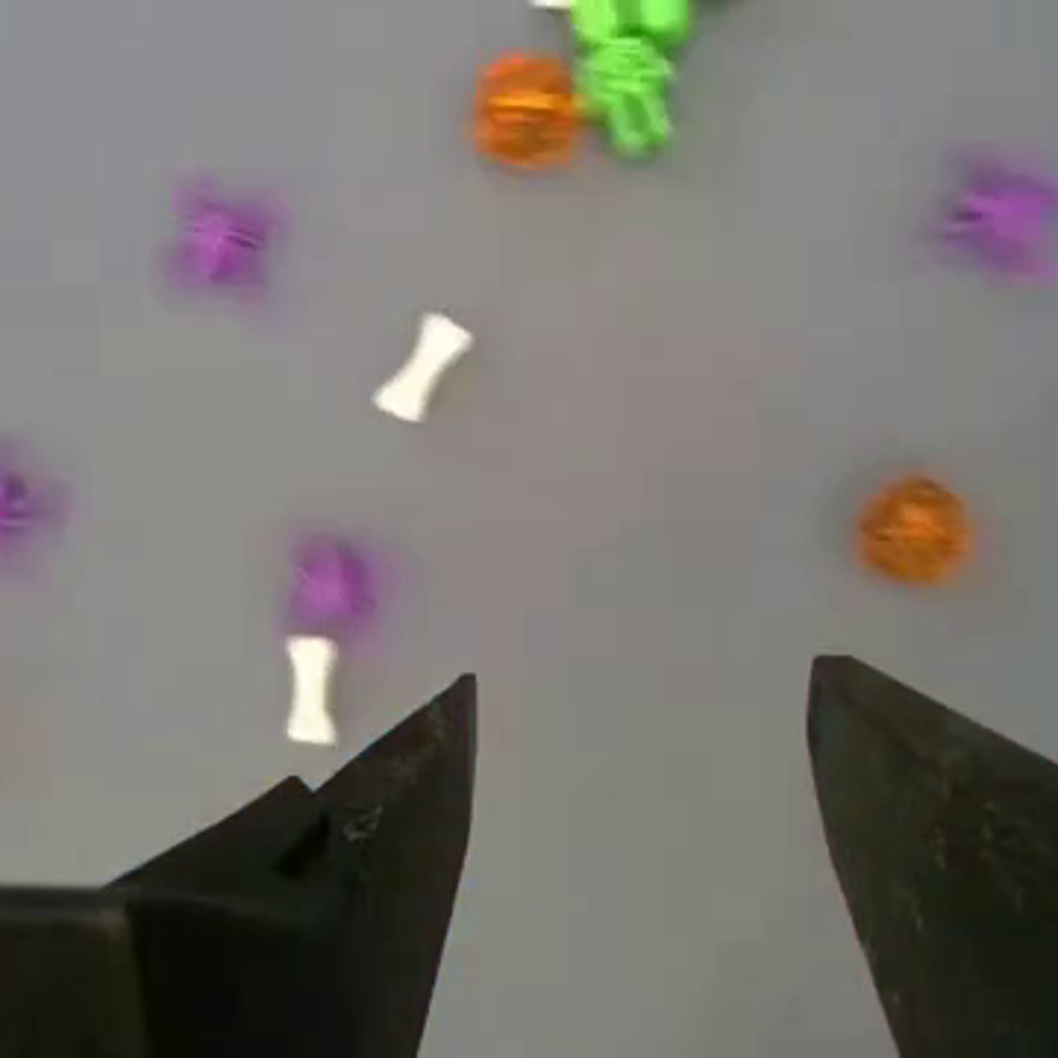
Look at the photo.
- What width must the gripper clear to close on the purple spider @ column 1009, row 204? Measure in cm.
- 2.3 cm.
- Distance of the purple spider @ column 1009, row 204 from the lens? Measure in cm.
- 20.3 cm.
